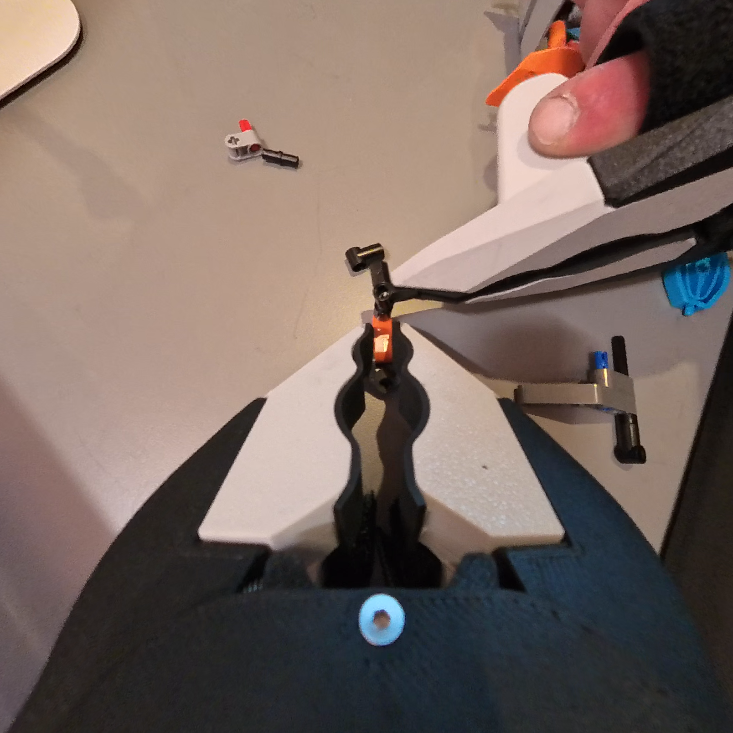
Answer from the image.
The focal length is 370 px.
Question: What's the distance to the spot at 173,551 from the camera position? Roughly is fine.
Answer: Roughly 6 centimeters

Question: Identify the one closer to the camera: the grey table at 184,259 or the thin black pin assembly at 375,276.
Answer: The thin black pin assembly

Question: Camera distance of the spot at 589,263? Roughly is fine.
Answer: Roughly 12 centimeters

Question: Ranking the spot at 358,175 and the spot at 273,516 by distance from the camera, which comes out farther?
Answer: The spot at 358,175

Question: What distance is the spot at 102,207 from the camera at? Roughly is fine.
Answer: Roughly 16 centimeters

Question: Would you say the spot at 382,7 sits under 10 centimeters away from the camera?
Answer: No

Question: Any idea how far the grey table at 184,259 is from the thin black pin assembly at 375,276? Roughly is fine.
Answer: Roughly 8 centimeters

